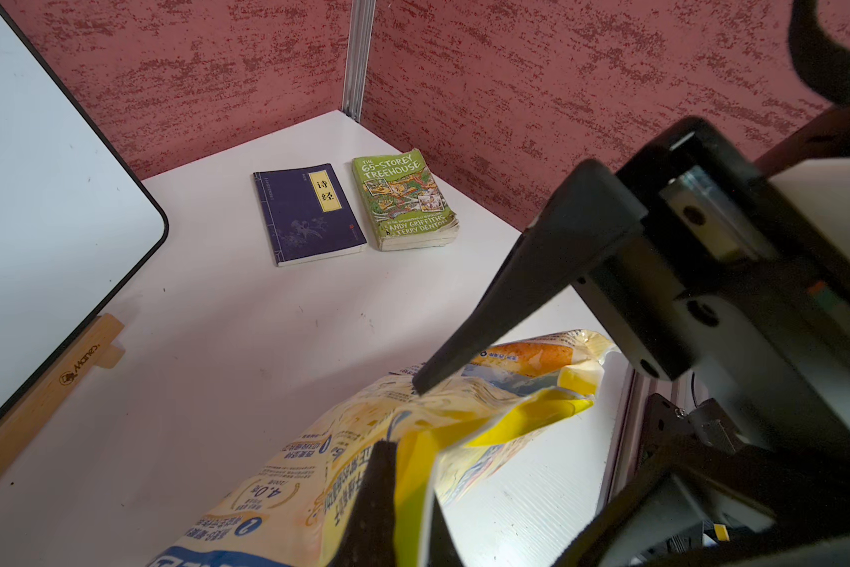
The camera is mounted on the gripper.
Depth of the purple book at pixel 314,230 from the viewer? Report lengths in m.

0.502 metres

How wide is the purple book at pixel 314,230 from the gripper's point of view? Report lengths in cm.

12.9 centimetres

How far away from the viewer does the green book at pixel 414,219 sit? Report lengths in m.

0.535 metres

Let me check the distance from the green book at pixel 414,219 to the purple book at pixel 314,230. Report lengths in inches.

6.1 inches

